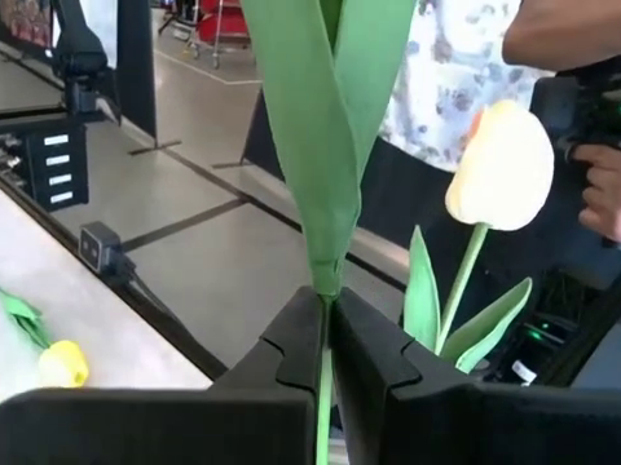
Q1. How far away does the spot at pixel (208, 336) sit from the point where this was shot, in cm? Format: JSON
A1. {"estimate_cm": 152.8}

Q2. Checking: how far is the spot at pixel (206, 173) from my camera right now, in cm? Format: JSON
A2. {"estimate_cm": 259.7}

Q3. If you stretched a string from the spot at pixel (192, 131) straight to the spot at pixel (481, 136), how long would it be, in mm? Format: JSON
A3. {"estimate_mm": 3176}

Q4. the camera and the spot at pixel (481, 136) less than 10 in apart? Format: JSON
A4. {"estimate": true}

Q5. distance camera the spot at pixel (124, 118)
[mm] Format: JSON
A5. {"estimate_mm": 2870}

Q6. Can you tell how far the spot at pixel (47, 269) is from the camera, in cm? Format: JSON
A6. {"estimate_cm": 47.5}

